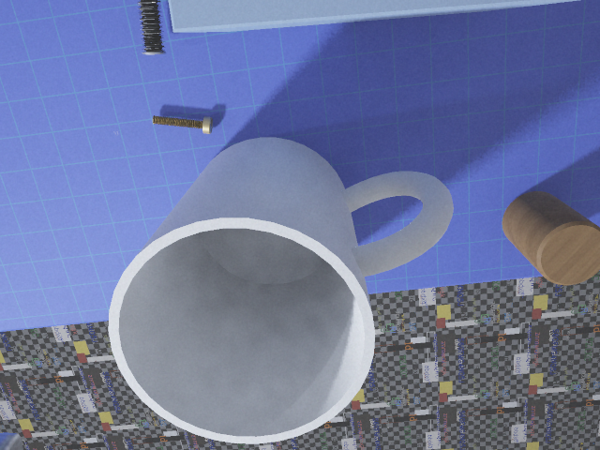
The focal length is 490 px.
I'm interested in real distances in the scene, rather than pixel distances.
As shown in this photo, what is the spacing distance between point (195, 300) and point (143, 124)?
0.279 ft

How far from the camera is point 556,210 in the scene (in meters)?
0.208

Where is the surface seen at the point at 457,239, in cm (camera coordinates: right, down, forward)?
(7.8, 0.7, 24.3)

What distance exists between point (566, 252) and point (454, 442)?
140.8 centimetres

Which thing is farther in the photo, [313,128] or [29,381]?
[29,381]

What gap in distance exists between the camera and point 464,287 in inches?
48.51

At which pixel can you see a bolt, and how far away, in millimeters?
(186,123), 220 millimeters

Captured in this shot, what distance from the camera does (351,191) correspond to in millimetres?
206

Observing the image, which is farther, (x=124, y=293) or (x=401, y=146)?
(x=401, y=146)

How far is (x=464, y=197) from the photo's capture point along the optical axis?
23.5 centimetres

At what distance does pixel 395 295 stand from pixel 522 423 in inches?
22.06

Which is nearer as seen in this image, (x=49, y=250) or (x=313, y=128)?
(x=313, y=128)

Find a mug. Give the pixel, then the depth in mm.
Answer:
(261, 295), 239 mm

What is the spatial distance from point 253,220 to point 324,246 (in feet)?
0.066

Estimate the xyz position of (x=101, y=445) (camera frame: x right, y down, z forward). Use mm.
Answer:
(-587, 654, 1454)

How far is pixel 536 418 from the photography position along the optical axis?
4.523ft

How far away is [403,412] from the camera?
54.38 inches

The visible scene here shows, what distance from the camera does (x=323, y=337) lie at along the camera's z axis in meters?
0.189

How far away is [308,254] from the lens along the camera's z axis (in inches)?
9.58

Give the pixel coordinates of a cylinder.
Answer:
[553,237]
